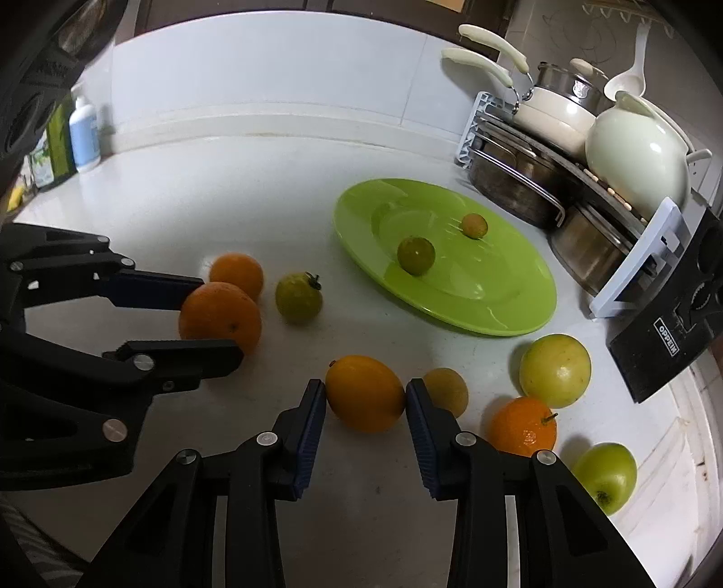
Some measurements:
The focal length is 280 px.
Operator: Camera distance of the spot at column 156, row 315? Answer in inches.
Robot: 5.6 in.
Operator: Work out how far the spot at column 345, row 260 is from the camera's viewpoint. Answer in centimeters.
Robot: 21.0 cm.
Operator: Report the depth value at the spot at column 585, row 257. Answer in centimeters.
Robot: 27.1 cm.
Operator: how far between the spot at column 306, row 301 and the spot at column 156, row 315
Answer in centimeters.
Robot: 10.2 cm.
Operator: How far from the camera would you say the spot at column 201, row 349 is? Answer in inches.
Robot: 3.6 in.
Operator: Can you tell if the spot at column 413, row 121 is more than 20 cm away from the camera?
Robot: Yes.
